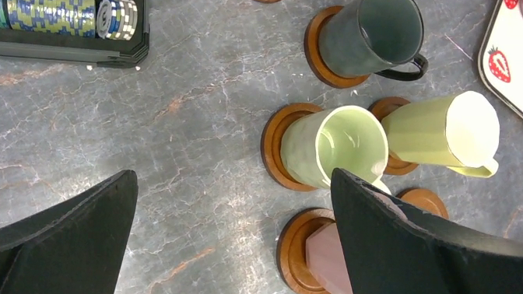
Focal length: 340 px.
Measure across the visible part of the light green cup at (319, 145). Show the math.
True size ≈ 11.4 cm
Endpoints: (281, 143), (388, 150)
Size in pixels = √((388 − 281)² + (150 − 143)²) = 107 px
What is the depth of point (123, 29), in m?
0.308
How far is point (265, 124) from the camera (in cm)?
41.1
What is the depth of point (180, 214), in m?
0.373
